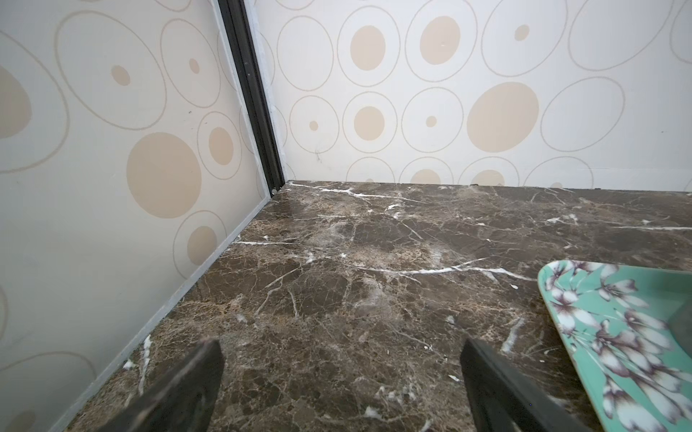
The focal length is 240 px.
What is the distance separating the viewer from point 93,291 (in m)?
0.247

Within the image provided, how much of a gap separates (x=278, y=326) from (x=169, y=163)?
25.2 centimetres

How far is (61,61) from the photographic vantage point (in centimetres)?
21.7

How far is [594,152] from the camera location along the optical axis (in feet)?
1.305

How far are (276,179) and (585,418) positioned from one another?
0.527 meters

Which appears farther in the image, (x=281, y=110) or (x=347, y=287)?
(x=281, y=110)

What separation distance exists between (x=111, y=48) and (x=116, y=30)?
2.1 centimetres

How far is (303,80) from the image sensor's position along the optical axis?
44.6cm

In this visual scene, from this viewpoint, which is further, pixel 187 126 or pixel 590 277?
pixel 187 126

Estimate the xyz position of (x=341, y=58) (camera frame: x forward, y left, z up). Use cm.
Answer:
(41.5, 0.2, 25.2)

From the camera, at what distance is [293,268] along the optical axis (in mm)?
299

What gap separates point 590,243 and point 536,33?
281mm

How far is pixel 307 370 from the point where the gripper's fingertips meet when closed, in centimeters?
13.1

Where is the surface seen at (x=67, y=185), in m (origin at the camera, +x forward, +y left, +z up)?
(0.225, 0.257, 0.026)

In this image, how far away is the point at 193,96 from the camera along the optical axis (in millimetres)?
353

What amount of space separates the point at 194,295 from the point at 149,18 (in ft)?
1.026

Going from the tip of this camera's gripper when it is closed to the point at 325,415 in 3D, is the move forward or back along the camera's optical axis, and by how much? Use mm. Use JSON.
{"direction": "forward", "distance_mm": 81}

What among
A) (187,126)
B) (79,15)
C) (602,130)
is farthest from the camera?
(602,130)

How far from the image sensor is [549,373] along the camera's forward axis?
183 millimetres

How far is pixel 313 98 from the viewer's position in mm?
457

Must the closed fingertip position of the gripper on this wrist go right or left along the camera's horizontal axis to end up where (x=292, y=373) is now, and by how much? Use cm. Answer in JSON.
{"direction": "left", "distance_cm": 4.2}

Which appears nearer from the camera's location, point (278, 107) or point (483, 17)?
point (483, 17)

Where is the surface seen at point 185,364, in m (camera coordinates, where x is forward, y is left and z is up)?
(0.078, 0.051, -0.045)

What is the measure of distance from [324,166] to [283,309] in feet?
1.079

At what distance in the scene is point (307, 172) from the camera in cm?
53.7

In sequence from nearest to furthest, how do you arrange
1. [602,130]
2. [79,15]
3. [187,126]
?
[79,15] < [187,126] < [602,130]

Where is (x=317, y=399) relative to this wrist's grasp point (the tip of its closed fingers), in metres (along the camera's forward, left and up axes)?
(0.089, 0.020, -0.081)
